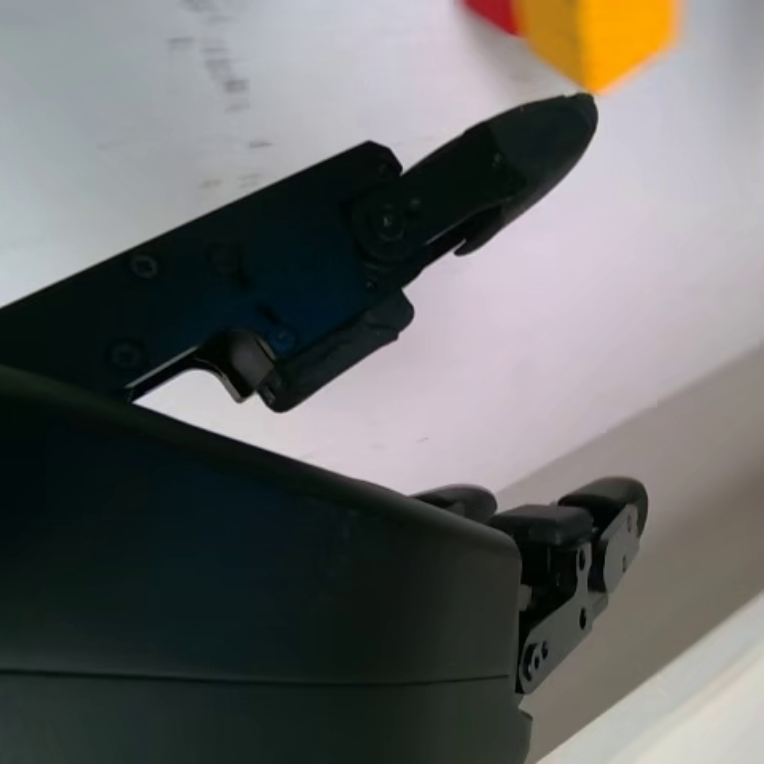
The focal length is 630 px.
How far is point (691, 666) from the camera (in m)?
0.67
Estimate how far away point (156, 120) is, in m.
0.28
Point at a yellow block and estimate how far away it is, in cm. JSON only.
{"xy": [592, 40], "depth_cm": 24.6}
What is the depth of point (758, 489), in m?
0.94
